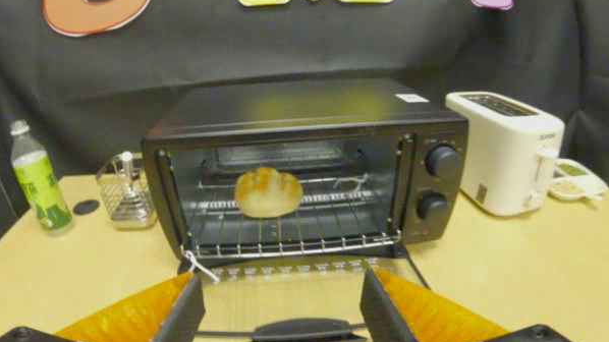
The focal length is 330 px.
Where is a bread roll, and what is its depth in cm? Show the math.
Position in the image: (269, 193)
Edges: (233, 192), (302, 192)
Size in the image = 302 - 233 = 69 px
Real size ≈ 7.4 cm
Depth = focal length · real size / size in the image = 330 · 7.4 / 69 = 35.4 cm
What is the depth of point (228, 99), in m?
0.403
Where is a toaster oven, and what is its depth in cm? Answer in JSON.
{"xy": [307, 169], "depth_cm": 49.5}
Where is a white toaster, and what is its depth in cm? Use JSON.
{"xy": [508, 149], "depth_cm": 35.7}
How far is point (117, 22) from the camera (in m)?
0.544
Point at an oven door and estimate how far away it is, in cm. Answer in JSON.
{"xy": [286, 306], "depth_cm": 29.6}
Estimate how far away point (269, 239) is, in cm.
35.4
